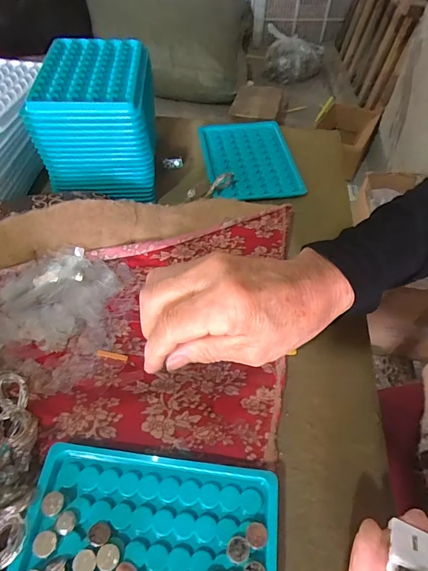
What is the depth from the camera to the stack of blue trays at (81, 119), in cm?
36.4
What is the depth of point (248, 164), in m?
0.414
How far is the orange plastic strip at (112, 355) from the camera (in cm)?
27.3
